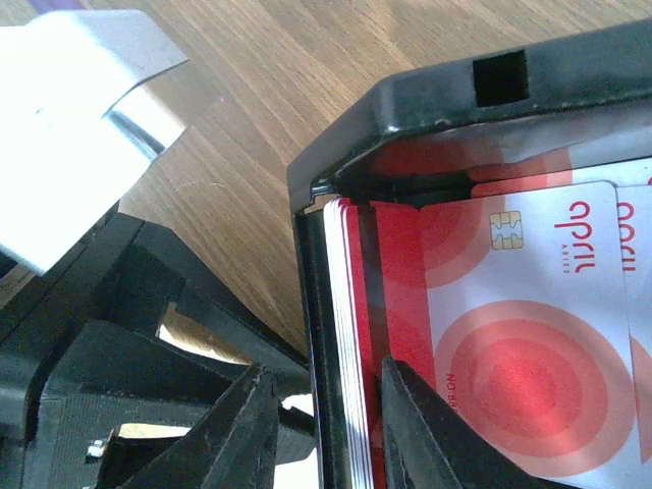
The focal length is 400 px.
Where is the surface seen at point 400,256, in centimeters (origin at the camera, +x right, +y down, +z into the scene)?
(2.0, 0.3, 10.9)

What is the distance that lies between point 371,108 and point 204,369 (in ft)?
0.266

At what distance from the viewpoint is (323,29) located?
14.4 centimetres

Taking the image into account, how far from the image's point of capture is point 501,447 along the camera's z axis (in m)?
0.113

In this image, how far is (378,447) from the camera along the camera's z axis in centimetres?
9.2

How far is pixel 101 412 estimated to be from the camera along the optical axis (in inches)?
3.40

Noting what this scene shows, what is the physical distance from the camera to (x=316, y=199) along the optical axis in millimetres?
98

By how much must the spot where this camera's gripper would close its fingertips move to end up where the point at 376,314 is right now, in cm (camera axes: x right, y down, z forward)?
(1.1, -1.6, 0.2)

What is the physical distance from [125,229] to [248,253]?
4.8cm

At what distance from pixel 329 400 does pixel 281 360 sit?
49 mm

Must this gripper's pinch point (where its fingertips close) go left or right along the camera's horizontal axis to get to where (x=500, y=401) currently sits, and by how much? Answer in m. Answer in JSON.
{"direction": "right", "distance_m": 0.049}

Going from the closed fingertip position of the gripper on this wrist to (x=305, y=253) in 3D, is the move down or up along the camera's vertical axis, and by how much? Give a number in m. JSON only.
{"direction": "up", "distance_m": 0.031}

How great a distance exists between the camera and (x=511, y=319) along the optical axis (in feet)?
0.367

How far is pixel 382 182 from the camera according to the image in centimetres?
10.0

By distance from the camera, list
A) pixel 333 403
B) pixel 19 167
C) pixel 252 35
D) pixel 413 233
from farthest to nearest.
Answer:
pixel 252 35
pixel 413 233
pixel 333 403
pixel 19 167

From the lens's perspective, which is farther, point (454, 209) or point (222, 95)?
point (222, 95)

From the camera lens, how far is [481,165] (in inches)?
3.50

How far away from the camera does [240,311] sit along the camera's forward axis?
0.135m

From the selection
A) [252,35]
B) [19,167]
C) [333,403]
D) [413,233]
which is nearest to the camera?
[19,167]

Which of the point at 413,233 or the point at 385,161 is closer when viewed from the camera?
the point at 385,161

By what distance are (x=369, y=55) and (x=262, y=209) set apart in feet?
0.224

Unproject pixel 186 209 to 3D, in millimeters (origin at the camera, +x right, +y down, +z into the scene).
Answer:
(-60, -16, 169)

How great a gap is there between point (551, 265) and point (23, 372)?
12.6 centimetres

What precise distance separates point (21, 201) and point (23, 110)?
1.5cm

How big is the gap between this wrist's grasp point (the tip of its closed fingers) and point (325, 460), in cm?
2.0

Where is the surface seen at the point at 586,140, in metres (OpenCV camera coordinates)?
(0.048, -0.020, 0.073)

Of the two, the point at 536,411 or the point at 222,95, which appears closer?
the point at 536,411
